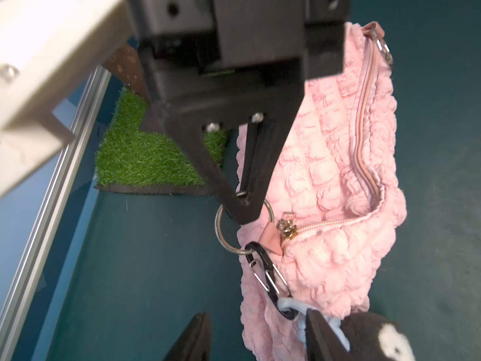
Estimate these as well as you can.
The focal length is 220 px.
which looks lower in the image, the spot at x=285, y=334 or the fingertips the spot at x=285, y=334
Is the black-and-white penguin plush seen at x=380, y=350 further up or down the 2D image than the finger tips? down
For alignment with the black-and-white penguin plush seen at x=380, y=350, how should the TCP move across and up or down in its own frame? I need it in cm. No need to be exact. 7 centimeters right, 5 centimeters down
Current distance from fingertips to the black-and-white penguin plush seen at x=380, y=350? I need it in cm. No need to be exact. 9 centimeters
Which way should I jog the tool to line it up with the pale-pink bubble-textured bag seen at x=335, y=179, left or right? right
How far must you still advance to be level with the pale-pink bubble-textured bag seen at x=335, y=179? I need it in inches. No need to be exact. 4 inches
